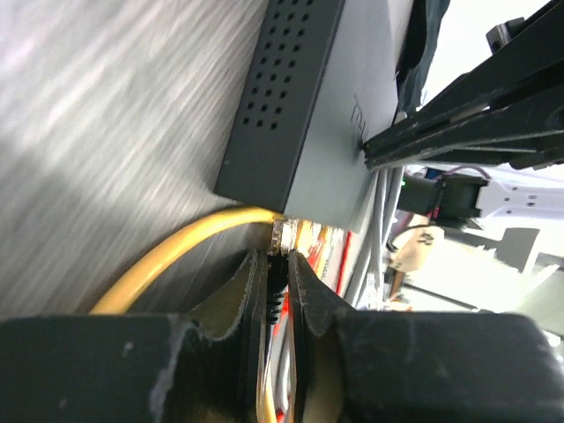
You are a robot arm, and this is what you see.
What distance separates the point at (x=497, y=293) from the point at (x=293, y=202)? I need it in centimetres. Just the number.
415.9
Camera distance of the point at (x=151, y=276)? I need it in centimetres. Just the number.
8.9
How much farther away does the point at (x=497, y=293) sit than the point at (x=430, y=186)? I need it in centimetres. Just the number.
297.4
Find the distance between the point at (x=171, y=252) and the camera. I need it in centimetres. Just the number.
9.4
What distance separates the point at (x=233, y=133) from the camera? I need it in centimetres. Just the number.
11.0
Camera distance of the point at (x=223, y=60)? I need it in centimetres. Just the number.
9.9
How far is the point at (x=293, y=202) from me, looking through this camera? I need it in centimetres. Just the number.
10.7
